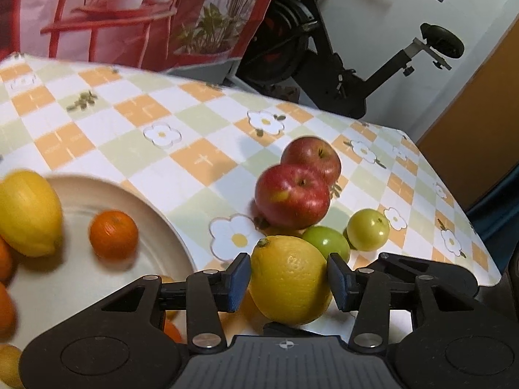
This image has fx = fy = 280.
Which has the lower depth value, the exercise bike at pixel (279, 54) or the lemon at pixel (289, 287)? lemon
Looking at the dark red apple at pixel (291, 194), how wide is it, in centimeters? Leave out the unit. 6.6
